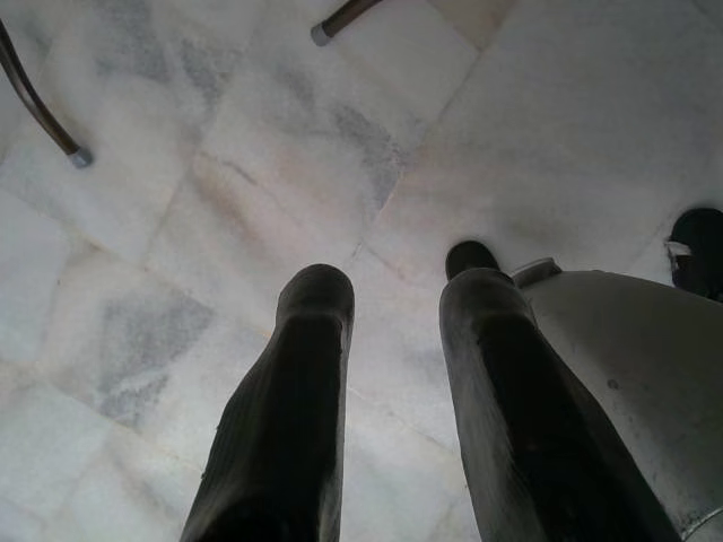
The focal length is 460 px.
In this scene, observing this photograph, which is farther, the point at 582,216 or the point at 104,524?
the point at 104,524

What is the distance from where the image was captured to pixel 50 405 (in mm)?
720

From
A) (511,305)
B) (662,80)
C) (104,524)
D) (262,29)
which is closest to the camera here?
(511,305)

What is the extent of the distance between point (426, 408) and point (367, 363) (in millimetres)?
104

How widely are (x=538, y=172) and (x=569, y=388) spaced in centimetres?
57.0

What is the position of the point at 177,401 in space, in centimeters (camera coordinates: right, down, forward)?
(-28.1, 19.8, 69.1)

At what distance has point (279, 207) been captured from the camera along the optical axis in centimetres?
63.3

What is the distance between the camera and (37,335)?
2.321 ft

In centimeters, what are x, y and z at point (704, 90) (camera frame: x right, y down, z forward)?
(41.0, -21.6, 55.5)

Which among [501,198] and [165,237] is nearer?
[501,198]

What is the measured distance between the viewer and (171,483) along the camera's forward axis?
710 millimetres

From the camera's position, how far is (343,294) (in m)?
0.085

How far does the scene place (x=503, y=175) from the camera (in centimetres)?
59.1

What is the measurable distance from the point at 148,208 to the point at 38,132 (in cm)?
20.0

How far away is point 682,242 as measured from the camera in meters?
0.568

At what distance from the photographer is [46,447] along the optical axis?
73.0 centimetres

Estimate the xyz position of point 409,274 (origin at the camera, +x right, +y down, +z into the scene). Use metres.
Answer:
(0.060, 0.007, 0.622)

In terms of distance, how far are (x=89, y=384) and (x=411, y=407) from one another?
493 millimetres

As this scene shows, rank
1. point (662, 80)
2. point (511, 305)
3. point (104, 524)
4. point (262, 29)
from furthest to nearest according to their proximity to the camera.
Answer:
point (104, 524)
point (262, 29)
point (662, 80)
point (511, 305)

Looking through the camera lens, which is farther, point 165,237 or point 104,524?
point 104,524

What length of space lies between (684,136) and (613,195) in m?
0.106

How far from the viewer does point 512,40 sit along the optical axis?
0.579 m

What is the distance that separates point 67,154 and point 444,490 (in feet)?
2.316
